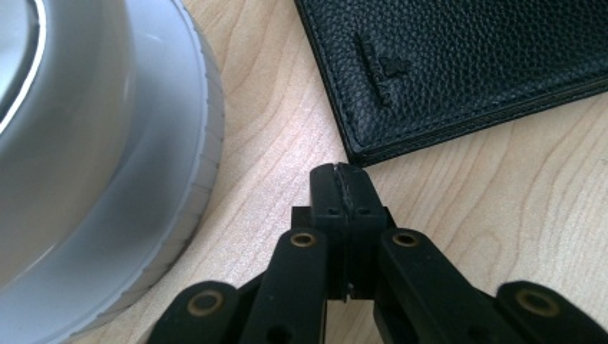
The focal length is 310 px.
**Checking: how far is pixel (x=287, y=255) from my camera right now? Use millimetres. No need to be exact. Format: JSON**
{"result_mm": 67}

**Hey, which is nearer the camera, pixel (x=494, y=66) or pixel (x=230, y=40)? Format: JSON**
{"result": "pixel (x=494, y=66)"}

**i need the depth for pixel (x=250, y=145)
Use millimetres. No need to be exact. Format: JSON**
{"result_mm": 119}

